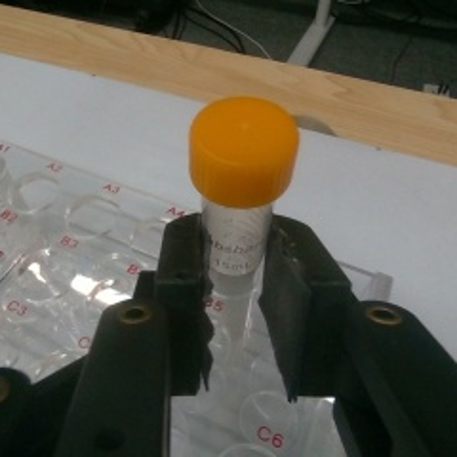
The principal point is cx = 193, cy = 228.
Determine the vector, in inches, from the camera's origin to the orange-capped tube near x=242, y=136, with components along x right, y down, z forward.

(0.3, -0.6, 2.6)

